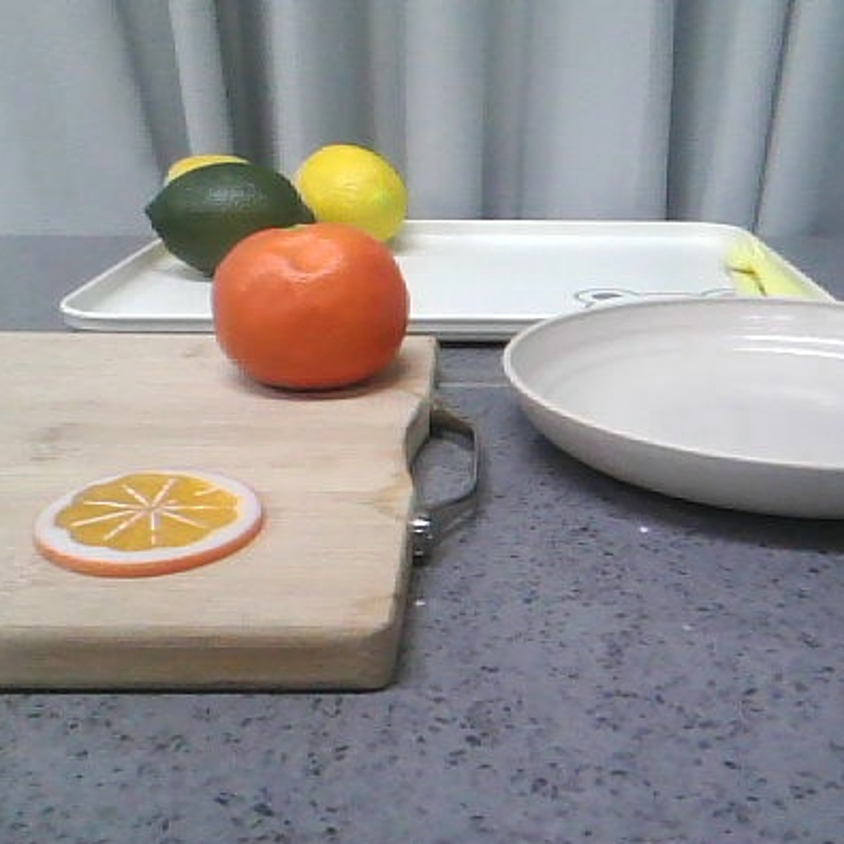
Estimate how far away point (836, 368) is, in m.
0.44
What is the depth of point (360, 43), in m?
0.80
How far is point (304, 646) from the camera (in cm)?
23.1
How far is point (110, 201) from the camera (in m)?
0.74
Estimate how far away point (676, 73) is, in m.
0.77
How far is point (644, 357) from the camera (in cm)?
44.7
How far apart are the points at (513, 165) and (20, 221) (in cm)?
36.6
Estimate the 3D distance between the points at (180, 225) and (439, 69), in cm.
23.9
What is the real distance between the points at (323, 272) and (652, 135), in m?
0.46
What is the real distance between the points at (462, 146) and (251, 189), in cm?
21.3
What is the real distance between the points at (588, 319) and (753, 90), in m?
0.38
